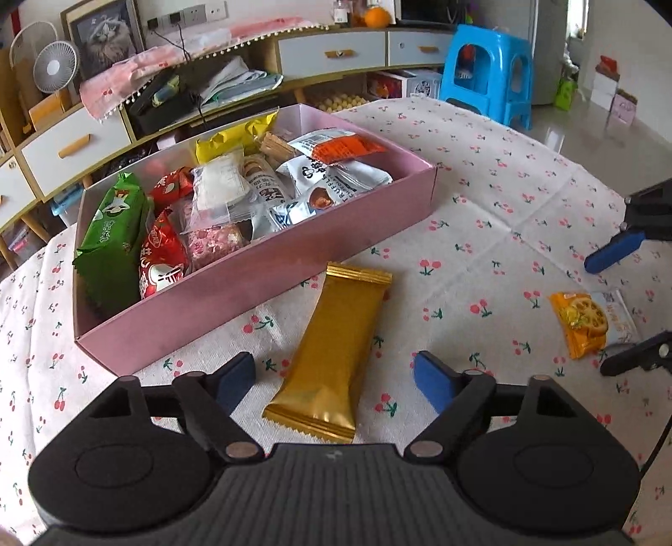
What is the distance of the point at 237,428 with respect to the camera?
0.068 m

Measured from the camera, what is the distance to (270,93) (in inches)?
35.95

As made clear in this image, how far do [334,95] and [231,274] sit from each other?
4.526 feet

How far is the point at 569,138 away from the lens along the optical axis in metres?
1.195

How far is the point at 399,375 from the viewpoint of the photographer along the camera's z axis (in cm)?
15.3

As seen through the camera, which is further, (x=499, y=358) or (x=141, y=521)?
(x=499, y=358)

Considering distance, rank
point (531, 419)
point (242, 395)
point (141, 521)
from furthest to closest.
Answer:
point (242, 395), point (531, 419), point (141, 521)

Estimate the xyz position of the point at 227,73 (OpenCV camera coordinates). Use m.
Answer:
(-0.355, -0.710, 0.827)

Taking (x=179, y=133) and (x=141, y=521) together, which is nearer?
(x=141, y=521)

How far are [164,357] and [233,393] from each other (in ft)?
0.246

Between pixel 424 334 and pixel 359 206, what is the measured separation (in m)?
0.083

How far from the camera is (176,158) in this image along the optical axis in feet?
0.868

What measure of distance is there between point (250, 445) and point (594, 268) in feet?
0.838

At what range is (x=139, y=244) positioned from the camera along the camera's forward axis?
0.172 m

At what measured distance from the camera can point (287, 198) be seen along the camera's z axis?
208mm

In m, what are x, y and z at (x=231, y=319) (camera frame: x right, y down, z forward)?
(-0.060, 0.020, 0.177)

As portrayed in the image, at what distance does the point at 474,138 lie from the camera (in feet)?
1.066

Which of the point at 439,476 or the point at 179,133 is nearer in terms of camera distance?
the point at 439,476

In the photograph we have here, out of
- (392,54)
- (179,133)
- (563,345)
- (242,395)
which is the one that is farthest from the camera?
(392,54)

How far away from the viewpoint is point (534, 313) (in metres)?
0.170

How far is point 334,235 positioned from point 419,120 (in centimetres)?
28.5

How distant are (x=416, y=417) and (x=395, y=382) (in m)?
0.021

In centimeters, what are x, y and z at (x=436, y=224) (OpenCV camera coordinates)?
(7.9, -4.7, 22.9)
